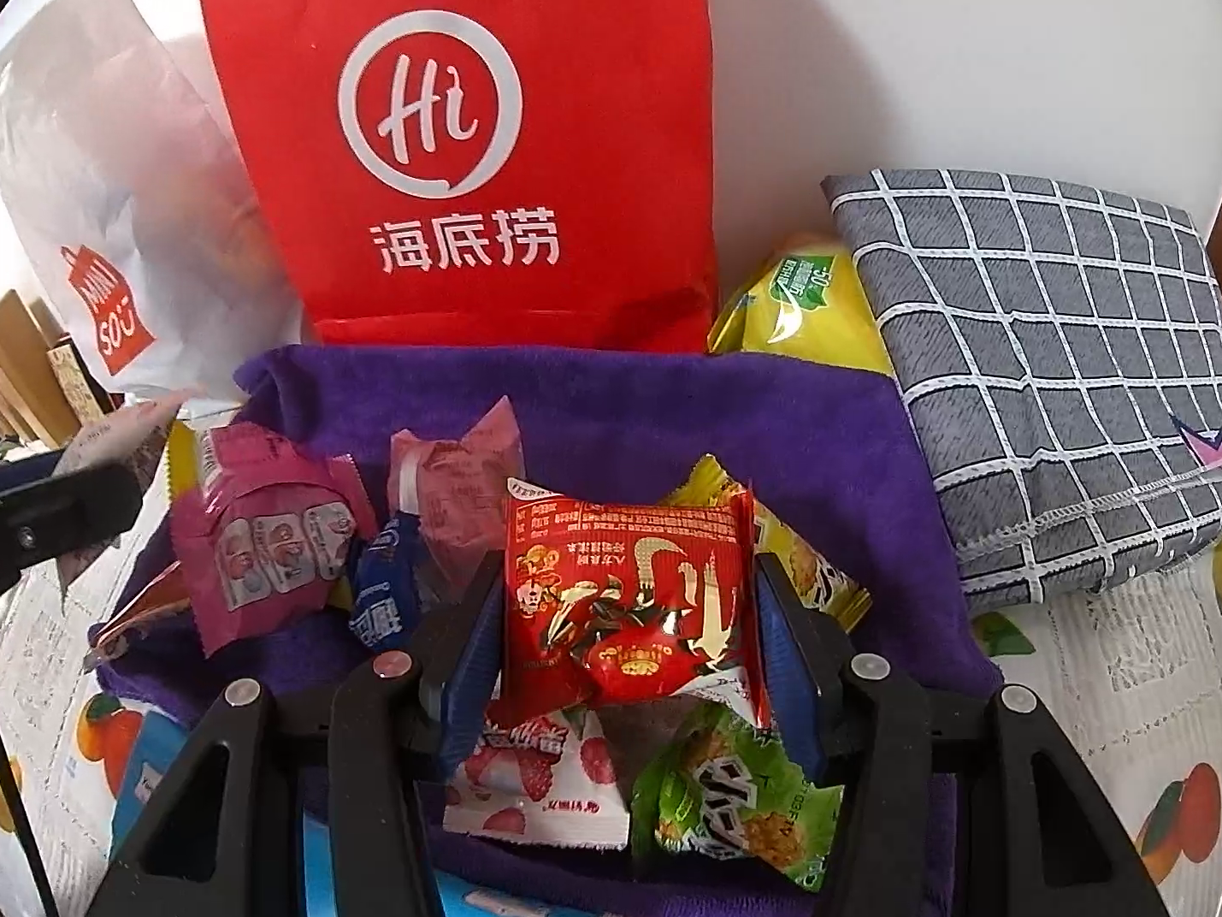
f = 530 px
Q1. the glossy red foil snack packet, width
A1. 4.6 cm

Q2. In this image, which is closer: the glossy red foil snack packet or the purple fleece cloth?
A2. the glossy red foil snack packet

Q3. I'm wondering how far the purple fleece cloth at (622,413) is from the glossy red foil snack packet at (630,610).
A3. 15.0 cm

